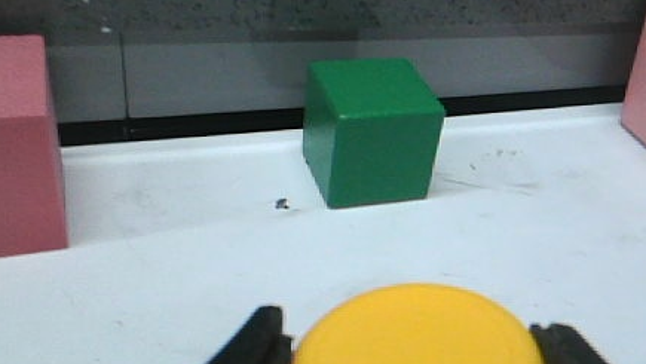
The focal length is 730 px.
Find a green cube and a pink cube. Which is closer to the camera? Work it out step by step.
Green cube: pixel (372, 110), depth ~ 30.2 cm
Pink cube: pixel (2, 153), depth ~ 24.5 cm
Comparison: 24.5 < 30.2
Answer: pink cube
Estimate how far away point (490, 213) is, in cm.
34.0
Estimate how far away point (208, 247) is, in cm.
28.9
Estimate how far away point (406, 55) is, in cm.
36.9
